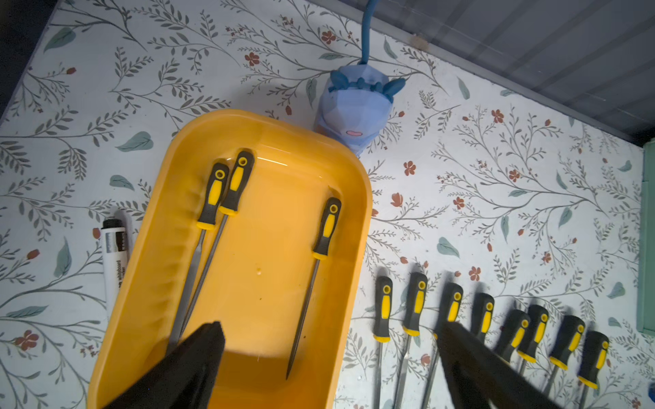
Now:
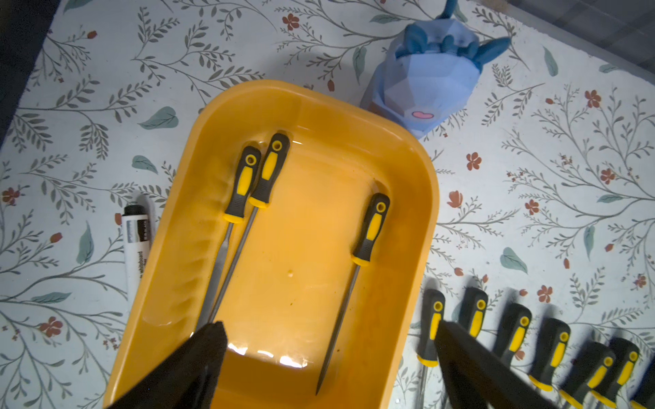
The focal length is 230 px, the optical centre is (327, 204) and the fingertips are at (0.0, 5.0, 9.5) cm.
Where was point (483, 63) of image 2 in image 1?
[392, 95]
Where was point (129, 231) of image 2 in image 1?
[108, 242]
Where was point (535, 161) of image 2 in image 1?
[458, 166]
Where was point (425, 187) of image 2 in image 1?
[363, 191]
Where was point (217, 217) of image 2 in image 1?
[191, 225]
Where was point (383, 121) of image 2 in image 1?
[327, 139]
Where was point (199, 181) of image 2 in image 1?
[173, 195]
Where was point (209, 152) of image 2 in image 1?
[183, 169]
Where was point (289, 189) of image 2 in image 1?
[255, 198]
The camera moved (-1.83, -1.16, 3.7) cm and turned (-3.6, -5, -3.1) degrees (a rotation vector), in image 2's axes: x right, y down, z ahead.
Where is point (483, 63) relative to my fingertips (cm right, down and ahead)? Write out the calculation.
In image 1: (392, 95)
Lens distortion: small
Corrected for the turn = (392, 95) rotated by (3.6, 5, 3.1) degrees = (424, 78)
Parallax in x = 424 - 483 = -59 px
Pixels from centre = 424 - 327 = 97 px
Depth = (focal length * move right - pixels from centre * move ahead) / parallax = (230 * (-1.83) - 97 * 3.7) / (-59) = (-420.9 - 358.9) / (-59) = -779.8 / (-59) = 13.2 cm
Right of the camera: about 9.0 cm
Down from the camera: about -7.6 cm
From the fingertips = (right, down, depth) - fingertips = (9.0, -7.6, 13.2) - (0.0, 5.0, 9.5) = (9.0, -12.6, 3.7) cm
Between the fingers? no
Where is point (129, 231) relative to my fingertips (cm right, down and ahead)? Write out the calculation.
In image 1: (108, 242)
Lens distortion: small, but non-square pixels can throw off triangulation
Depth: about 18.0 cm
Right of the camera = (x - centre x) * depth / focal length = (129 - 327) * 18.0 / 230 = -15.5 cm
Down from the camera = (y - centre y) * depth / focal length = (231 - 204) * 18.0 / 230 = 2.1 cm
From the fingertips = (right, down, depth) - fingertips = (-15.5, 2.1, 18.0) - (0.0, 5.0, 9.5) = (-15.5, -2.9, 8.5) cm
Between the fingers? no
